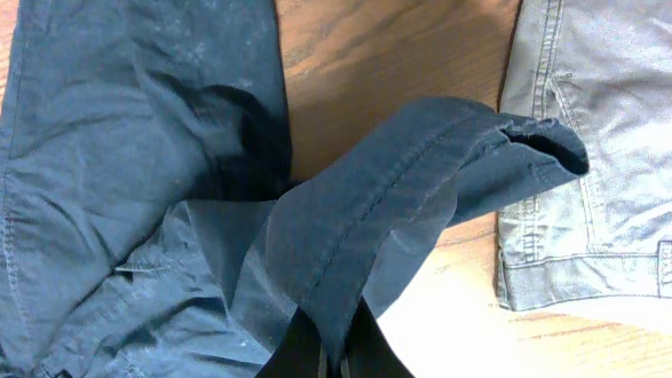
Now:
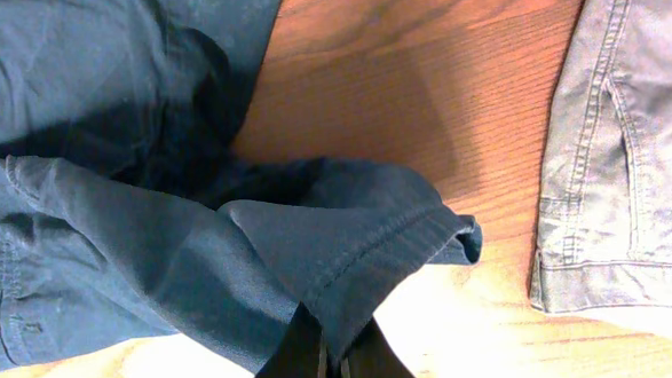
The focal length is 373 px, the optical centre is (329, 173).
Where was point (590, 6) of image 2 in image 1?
[526, 11]
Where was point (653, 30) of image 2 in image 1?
[587, 30]
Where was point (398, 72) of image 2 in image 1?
[350, 87]
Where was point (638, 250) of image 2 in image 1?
[596, 242]
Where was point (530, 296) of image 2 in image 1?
[497, 296]
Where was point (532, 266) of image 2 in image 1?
[497, 266]
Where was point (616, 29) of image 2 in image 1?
[552, 31]
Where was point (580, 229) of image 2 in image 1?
[539, 226]
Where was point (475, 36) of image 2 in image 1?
[420, 47]
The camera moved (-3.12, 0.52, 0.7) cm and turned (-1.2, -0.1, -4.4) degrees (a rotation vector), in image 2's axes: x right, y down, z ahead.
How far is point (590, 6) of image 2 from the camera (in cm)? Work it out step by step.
Same point in image 1: (526, 11)
Lens distortion: small
With the camera's turn undone = (526, 11) rotated by (1.2, 0.1, 4.4) degrees = (541, 17)
Shift in x = 541 - 590 = -49 px
Pixels from centre = 541 - 329 = 212 px
Depth = (focal length · move right - pixels from centre · move ahead) / shift = (373 · (-3.12) - 212 · 0.7) / (-49) = (-1163.76 - 148.4) / (-49) = -1312.16 / (-49) = 26.8 cm
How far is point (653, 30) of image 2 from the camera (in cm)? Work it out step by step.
Same point in image 1: (587, 30)
Lens distortion: small
With the camera's turn undone = (587, 30) rotated by (1.2, 0.1, 4.4) degrees = (601, 41)
Shift in x = 601 - 653 = -52 px
Pixels from centre = 601 - 329 = 272 px
Depth = (focal length · move right - pixels from centre · move ahead) / shift = (373 · (-3.12) - 272 · 0.7) / (-52) = (-1163.76 - 190.4) / (-52) = -1354.16 / (-52) = 26.0 cm
